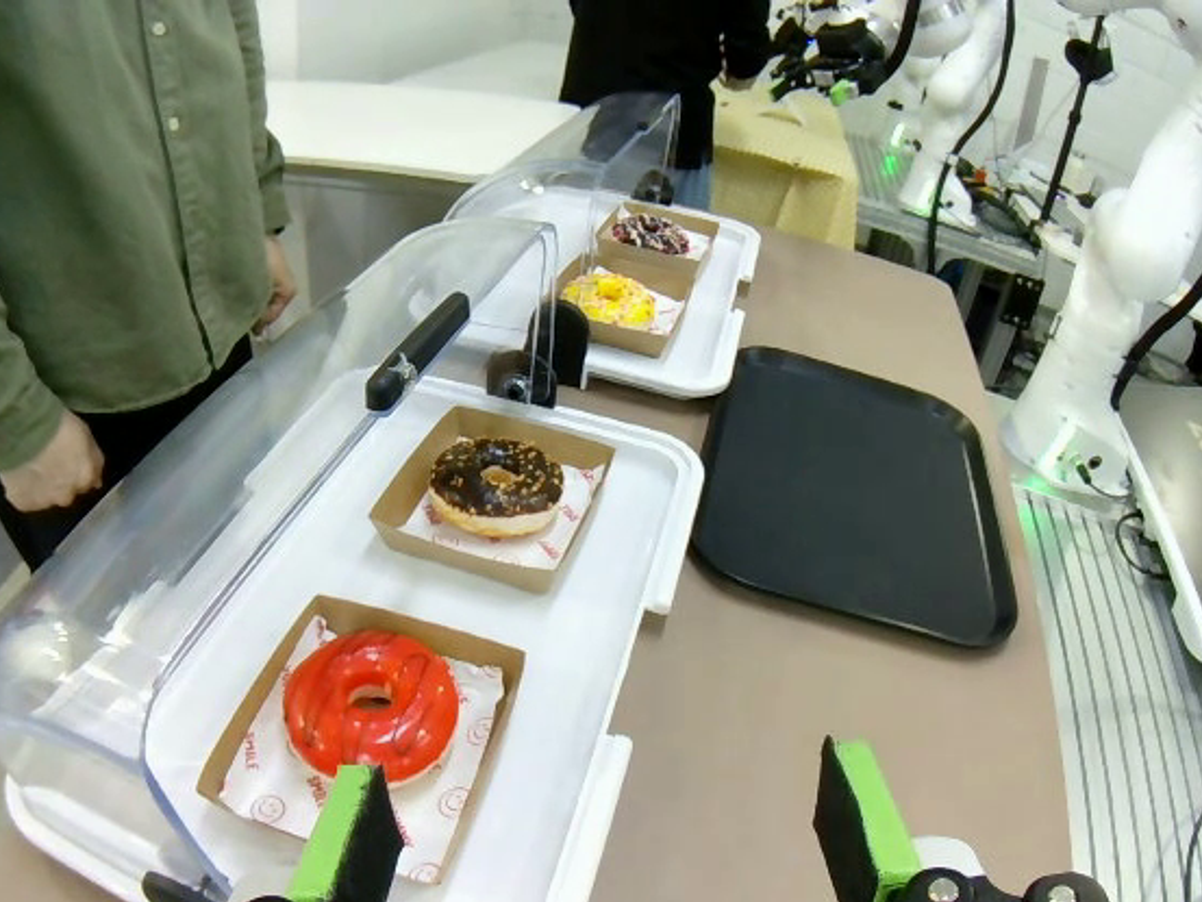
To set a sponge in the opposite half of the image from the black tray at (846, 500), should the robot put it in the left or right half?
left
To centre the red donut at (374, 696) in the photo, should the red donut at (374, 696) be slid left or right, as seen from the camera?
right
